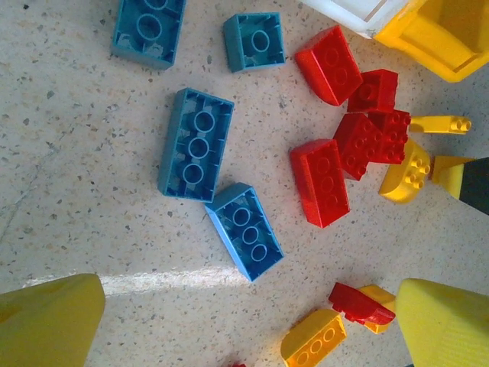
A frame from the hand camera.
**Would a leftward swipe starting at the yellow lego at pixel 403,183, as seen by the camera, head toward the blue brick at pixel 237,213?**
Yes

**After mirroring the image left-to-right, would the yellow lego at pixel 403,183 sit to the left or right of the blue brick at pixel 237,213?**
Left

